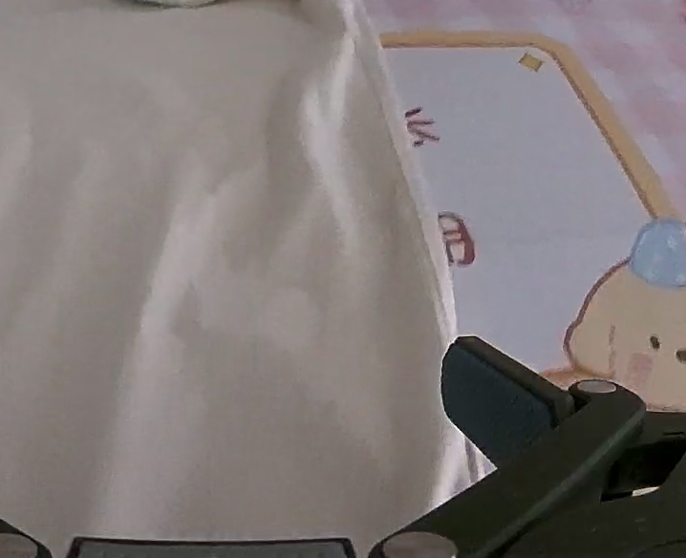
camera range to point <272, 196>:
25 centimetres.
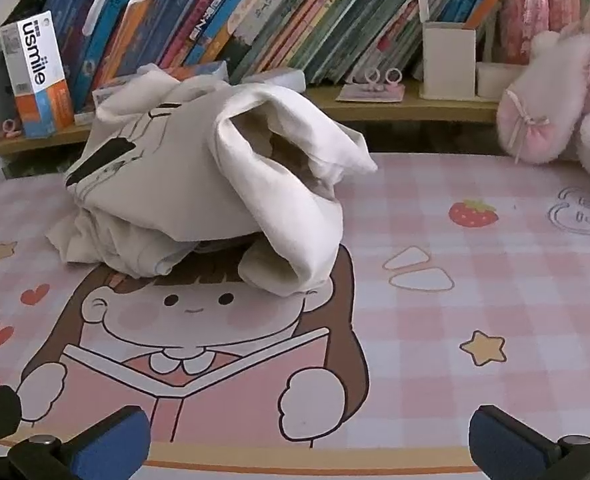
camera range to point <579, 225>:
33 centimetres.
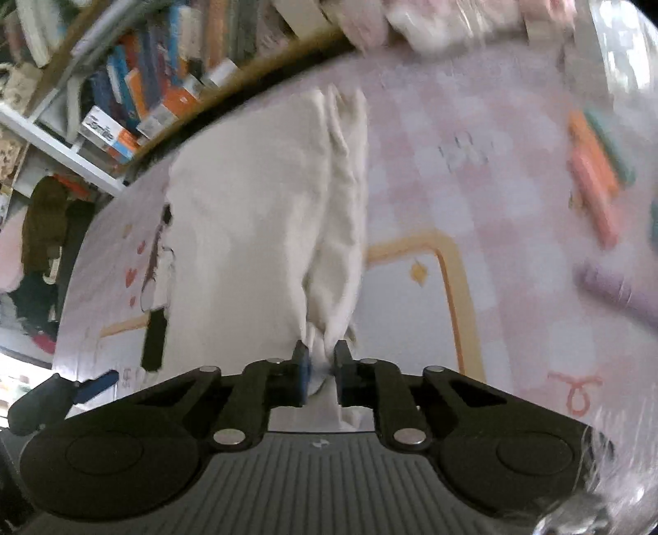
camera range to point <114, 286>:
41 centimetres.
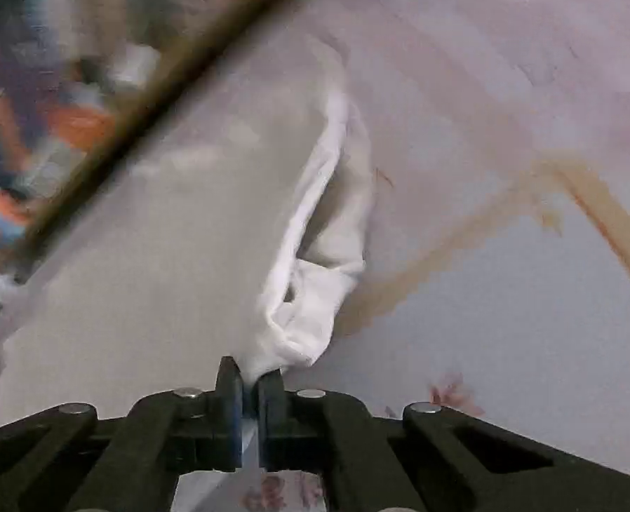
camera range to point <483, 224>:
20 centimetres.
